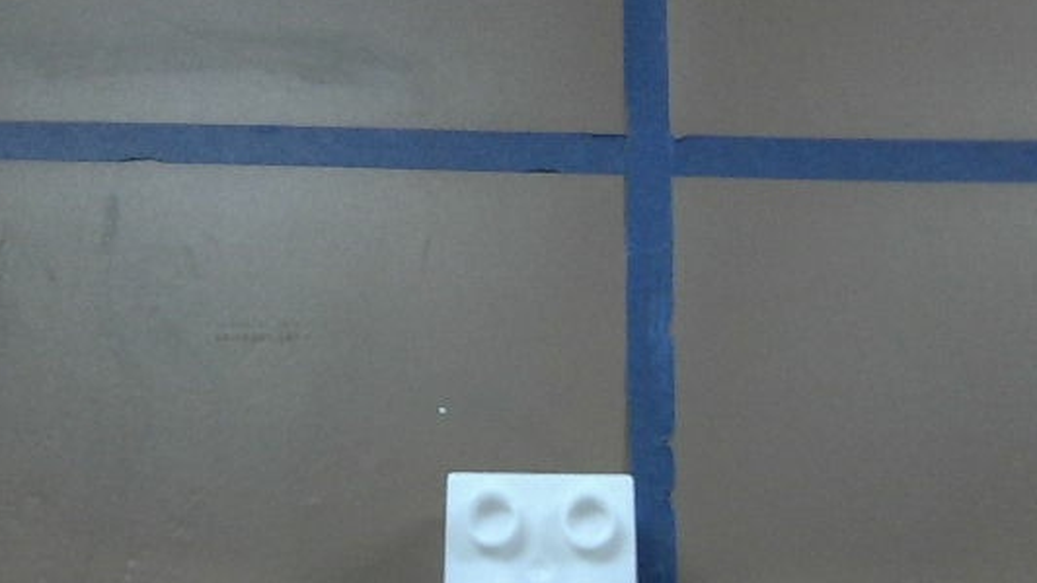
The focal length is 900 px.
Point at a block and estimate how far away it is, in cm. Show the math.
Pixel: (538, 582)
Edges: (445, 572), (634, 574)
Apparent span = sqrt((634 - 445)**2 + (574 - 572)**2) = 189 px
True span ~ 3.2 cm
Depth = focal length * true span / apparent span = 900 * 3.2 / 189 = 15.2 cm
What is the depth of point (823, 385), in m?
0.184
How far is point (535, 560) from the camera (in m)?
0.152
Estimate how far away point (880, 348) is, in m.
0.186
